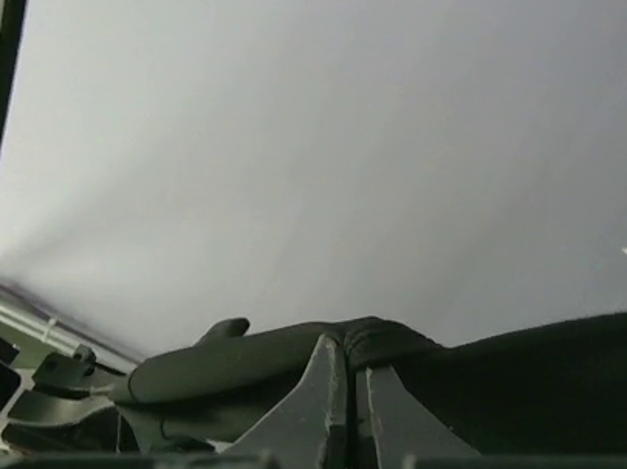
Query: Of the spot at (158, 257) and the spot at (401, 132), which sits deeper in the scene?
[A] the spot at (401, 132) [B] the spot at (158, 257)
Result: [B] the spot at (158, 257)
Query: Of the spot at (352, 299) and the spot at (389, 144), which sits deeper in the scene?
[A] the spot at (352, 299) [B] the spot at (389, 144)
Result: [A] the spot at (352, 299)
Query: Of the spot at (0, 435) and the spot at (418, 73), which sits deeper in the scene?
[A] the spot at (0, 435) [B] the spot at (418, 73)
Result: [B] the spot at (418, 73)
Query: Tell me how far into the scene the spot at (85, 6) sits, measured from the camera.
[A] 338 mm [B] 643 mm
Result: [B] 643 mm
Query: How far is the spot at (401, 132) to the spot at (352, 299)?
[A] 80 mm [B] 134 mm [C] 223 mm [D] 48 mm
Result: [C] 223 mm
Query: Report the point-to-point distance between the spot at (418, 73) and the spot at (389, 144).
[A] 23 mm [B] 150 mm [C] 43 mm [D] 80 mm
Result: [D] 80 mm
